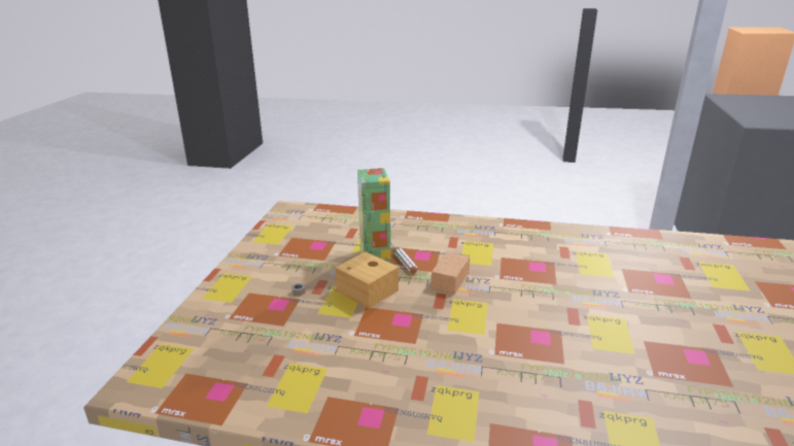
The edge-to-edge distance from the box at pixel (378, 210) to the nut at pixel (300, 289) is 4.3 inches.
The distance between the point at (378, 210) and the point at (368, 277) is 4.7 inches.
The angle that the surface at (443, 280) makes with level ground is 89 deg.
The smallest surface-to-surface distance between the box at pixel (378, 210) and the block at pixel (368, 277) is 0.9 inches.
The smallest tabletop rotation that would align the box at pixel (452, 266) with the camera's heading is 24 deg.
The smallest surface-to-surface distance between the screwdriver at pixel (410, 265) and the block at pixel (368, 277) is 1.8 inches.
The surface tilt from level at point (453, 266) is 0 deg.
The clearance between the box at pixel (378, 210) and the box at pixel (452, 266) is 3.3 inches.
